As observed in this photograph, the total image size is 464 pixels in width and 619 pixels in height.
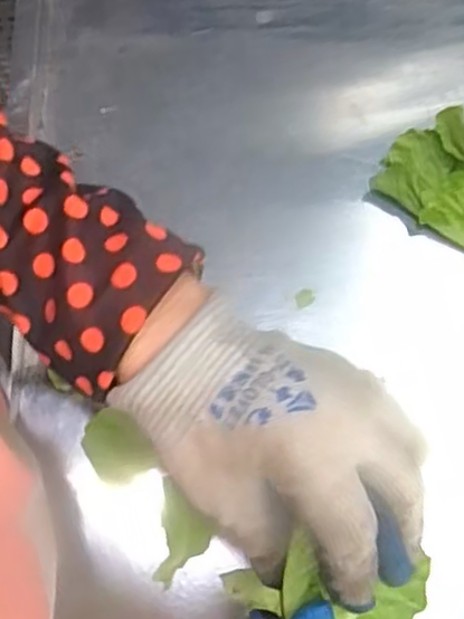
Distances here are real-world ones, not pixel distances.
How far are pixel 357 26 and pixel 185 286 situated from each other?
1.150 ft

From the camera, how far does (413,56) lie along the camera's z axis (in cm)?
56.5

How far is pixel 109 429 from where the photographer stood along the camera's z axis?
19.02 inches

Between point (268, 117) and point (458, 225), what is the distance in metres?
0.157

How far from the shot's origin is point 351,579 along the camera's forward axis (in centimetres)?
28.7

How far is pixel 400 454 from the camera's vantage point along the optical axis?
0.951 ft

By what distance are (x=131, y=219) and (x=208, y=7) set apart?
13.30 inches

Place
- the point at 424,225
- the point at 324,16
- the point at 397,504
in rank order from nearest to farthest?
the point at 397,504 → the point at 424,225 → the point at 324,16

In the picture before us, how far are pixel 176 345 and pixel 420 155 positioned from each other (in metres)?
0.298

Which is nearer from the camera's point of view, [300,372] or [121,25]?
[300,372]

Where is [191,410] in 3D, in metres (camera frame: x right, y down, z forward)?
(-0.015, 0.038, 0.285)

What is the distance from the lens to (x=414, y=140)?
51.7cm

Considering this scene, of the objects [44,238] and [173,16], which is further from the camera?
[173,16]

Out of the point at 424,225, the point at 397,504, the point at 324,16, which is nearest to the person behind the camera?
the point at 397,504

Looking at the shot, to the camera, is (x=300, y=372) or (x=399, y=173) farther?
(x=399, y=173)

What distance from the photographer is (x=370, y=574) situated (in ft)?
0.951

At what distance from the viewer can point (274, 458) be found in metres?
0.271

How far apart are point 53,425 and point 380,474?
0.277 metres

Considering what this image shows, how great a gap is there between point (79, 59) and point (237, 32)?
120mm

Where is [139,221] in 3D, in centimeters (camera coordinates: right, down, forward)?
(-3.8, -3.5, 31.2)

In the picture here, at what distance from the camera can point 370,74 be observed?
1.829ft

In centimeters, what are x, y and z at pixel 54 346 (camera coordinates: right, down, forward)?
(-7.0, 1.5, 30.2)

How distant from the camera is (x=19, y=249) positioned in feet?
0.979
